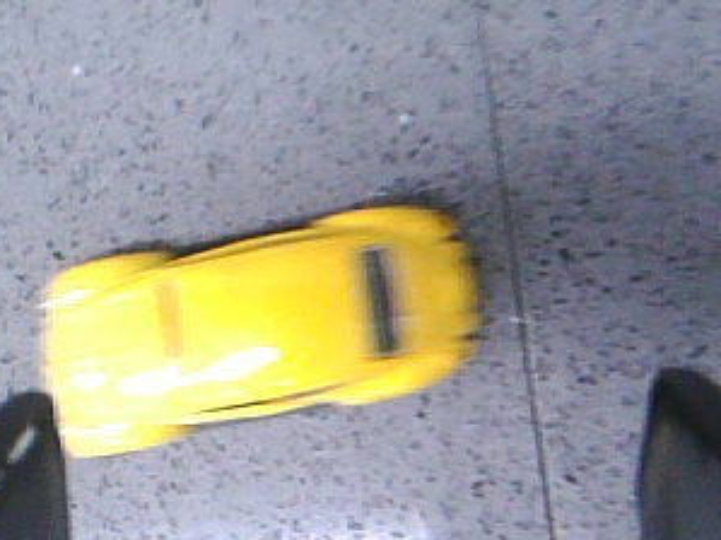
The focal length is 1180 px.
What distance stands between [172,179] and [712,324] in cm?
14.5

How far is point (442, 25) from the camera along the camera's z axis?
314 millimetres

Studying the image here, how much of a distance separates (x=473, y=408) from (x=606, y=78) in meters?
0.093

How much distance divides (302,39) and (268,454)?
10.9 centimetres

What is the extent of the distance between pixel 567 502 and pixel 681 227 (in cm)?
7.5

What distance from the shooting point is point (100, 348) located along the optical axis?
28.8 centimetres

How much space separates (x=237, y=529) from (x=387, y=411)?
48 mm

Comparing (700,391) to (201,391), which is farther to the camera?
(201,391)

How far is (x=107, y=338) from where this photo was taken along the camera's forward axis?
287 millimetres

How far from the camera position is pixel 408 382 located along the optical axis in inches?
11.25

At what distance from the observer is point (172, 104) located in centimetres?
31.8

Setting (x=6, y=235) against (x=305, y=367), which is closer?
(x=305, y=367)

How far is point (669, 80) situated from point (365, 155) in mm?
82

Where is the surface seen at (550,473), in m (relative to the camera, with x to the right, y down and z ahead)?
(0.048, 0.051, 0.306)

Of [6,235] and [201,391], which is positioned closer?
[201,391]

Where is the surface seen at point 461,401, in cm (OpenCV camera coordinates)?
(2.6, 3.3, 30.8)

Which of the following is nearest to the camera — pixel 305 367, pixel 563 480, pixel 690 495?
pixel 690 495

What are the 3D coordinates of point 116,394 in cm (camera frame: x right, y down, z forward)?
(-5.8, 2.9, 28.6)

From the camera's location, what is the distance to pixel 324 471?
1.017 feet

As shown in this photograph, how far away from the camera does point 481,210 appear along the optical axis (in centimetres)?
31.1

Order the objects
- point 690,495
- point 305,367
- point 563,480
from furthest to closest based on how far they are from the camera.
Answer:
point 563,480, point 305,367, point 690,495

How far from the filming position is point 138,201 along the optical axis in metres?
0.317

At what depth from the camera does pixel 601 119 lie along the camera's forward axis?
31.0cm
